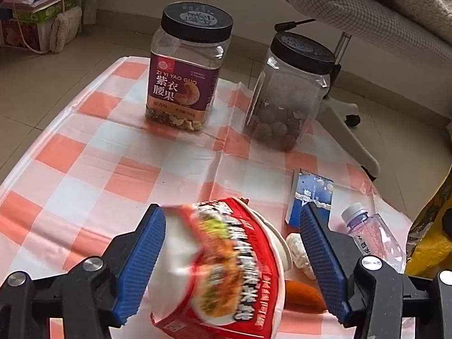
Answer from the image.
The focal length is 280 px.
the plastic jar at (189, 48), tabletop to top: 0.164 m
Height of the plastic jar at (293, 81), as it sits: 0.154 m
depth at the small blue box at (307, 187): 0.357 m
